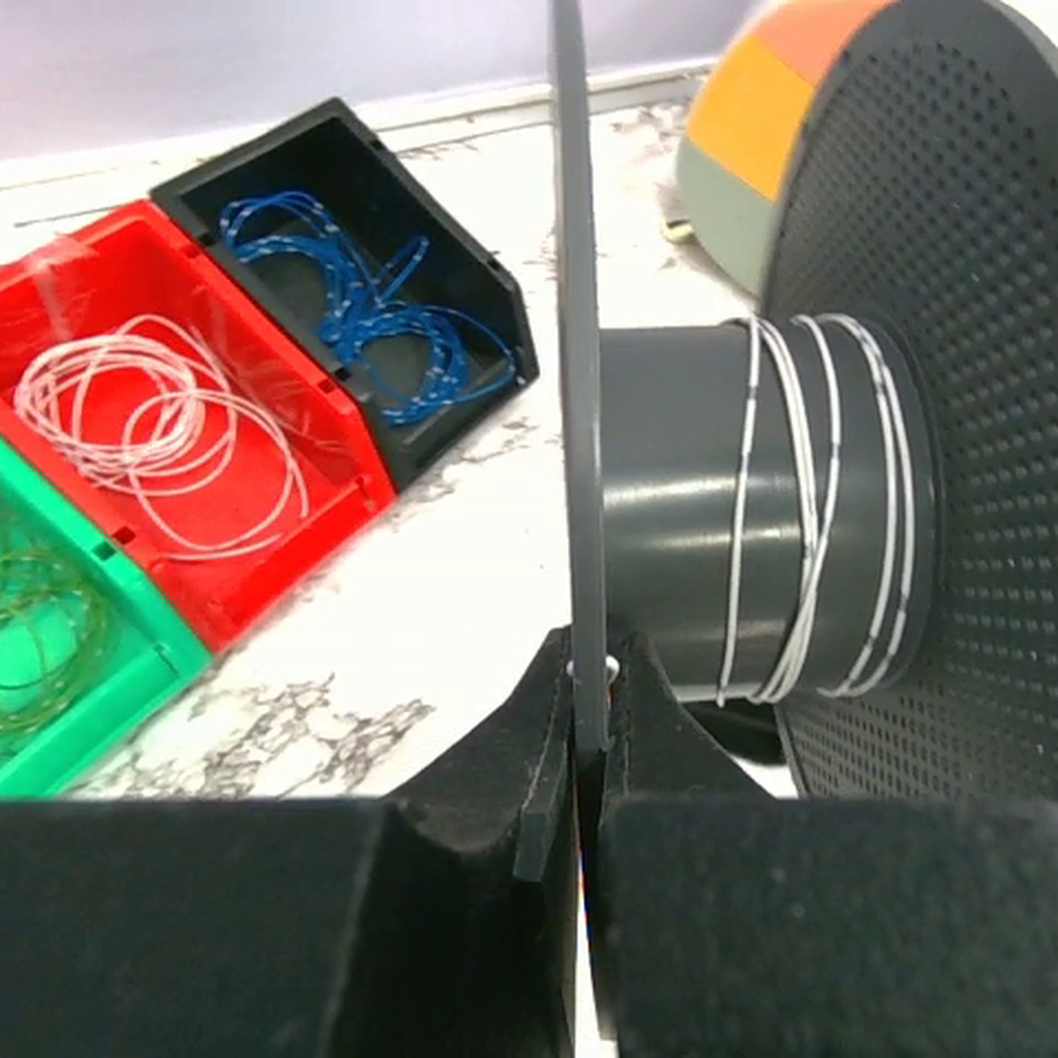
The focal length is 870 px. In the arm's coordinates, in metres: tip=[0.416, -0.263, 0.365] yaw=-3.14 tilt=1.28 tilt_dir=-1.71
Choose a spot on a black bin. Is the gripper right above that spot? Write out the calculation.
Black bin: pixel (325, 155)
Spot straight below the gripper: (337, 798)
Offset right in the picture: about -0.059 m
Offset up in the picture: about 0.333 m
Picture right, in the arm's axes = (cos(yaw), sin(yaw)) = (cos(-3.14), sin(-3.14)) = (-1.000, -0.002)
Picture up, in the arm's axes = (-sin(yaw), cos(yaw)) = (0.002, -1.000)
Move = offset right * picture right + offset up * picture up = -0.059 * (-1.000, -0.002) + 0.333 * (0.002, -1.000) = (0.060, -0.333) m
New position = tip + move = (0.416, -0.263) + (0.060, -0.333) = (0.476, -0.596) m
Distance to move = sqrt(0.060^2 + (-0.333)^2) = 0.338 m
Lined up (within 0.02 m)? 0.338 >= 0.02, so no
